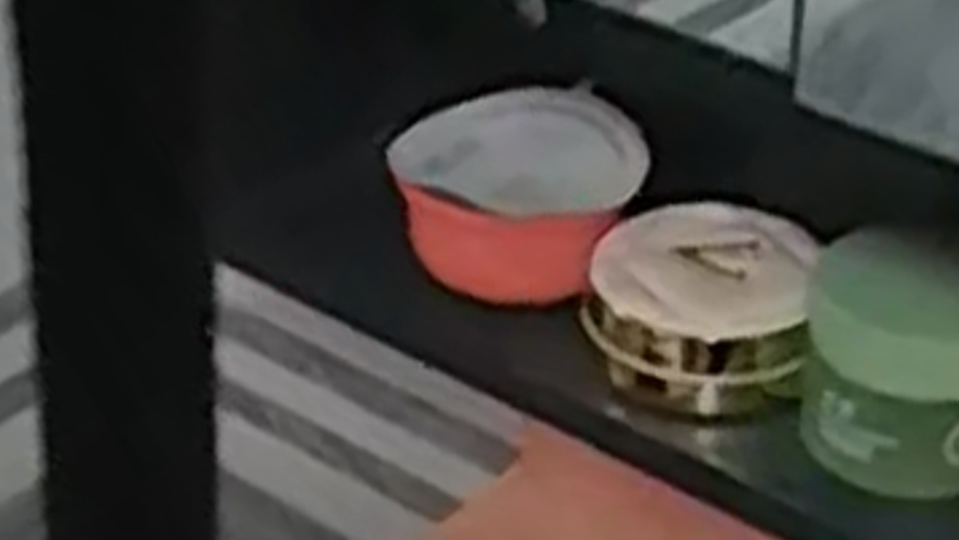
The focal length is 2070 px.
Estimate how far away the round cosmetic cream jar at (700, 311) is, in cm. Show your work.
Endpoints: (579, 311), (807, 311)
Actual span ≈ 7.1 cm
Apparent span = 807 - 579 = 228 px
Distance = focal length × actual span / apparent span = 2070 × 7.1 / 228 = 64.5 cm
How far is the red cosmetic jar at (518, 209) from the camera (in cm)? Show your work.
Endpoints: (386, 164), (651, 164)
Actual span ≈ 8.7 cm
Apparent span = 651 - 386 = 265 px
Distance = focal length × actual span / apparent span = 2070 × 8.7 / 265 = 68.0 cm
